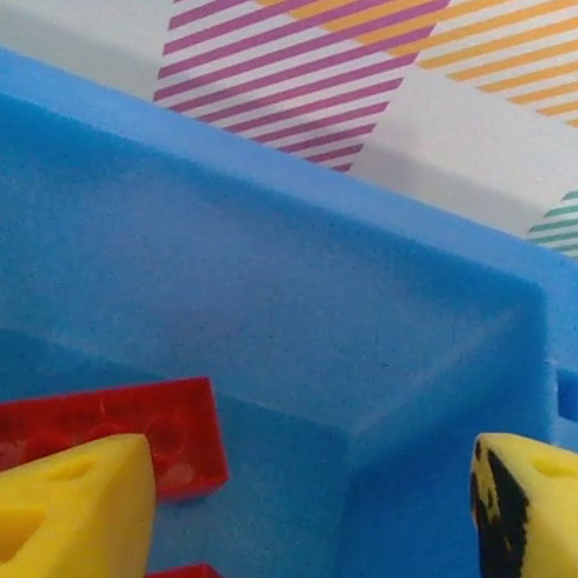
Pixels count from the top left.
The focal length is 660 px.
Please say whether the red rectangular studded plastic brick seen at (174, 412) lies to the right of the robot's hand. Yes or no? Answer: No.
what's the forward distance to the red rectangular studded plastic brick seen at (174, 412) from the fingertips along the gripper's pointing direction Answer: About 8.1 cm, forward only.
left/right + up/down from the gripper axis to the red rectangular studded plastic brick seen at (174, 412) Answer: It's 4.0 cm to the left and 6.4 cm down in the gripper's frame.
